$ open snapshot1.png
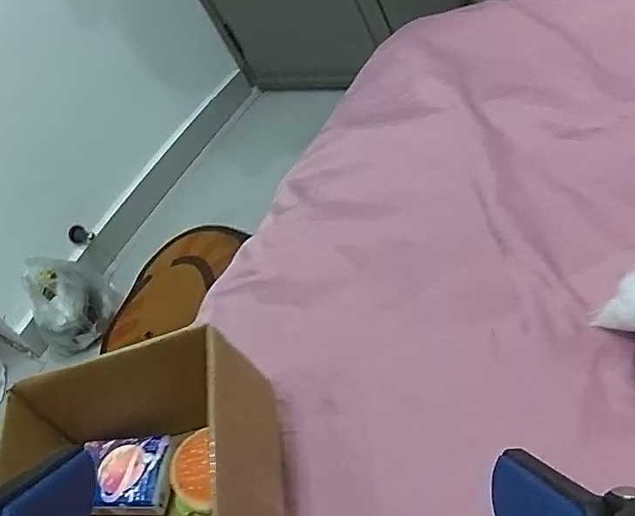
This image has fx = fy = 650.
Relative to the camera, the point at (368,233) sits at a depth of 47.5 cm.
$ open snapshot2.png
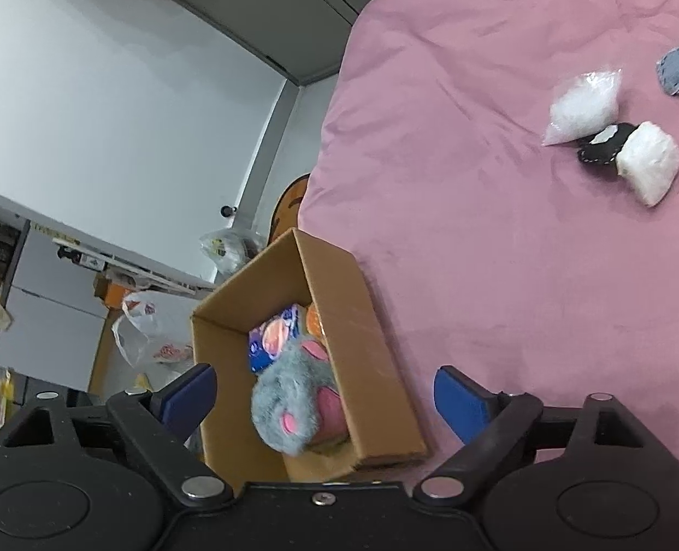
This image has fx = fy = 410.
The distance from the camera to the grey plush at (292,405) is 29.7 cm.
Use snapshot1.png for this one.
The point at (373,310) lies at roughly 42.7 cm from the camera.
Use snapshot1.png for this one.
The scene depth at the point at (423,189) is 47.7 cm.
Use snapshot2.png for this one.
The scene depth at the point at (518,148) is 29.9 cm.
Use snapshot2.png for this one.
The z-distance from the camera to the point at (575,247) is 24.6 cm.
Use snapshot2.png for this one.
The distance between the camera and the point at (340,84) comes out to 50.8 cm.
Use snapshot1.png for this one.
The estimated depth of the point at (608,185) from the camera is 40.6 cm.
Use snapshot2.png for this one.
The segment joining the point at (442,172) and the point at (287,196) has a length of 104.8 cm.
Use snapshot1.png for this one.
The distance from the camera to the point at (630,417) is 30.1 cm.
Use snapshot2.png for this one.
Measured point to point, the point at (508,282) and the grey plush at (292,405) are 18.4 cm apart.
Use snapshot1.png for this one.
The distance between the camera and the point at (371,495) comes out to 33.9 cm.
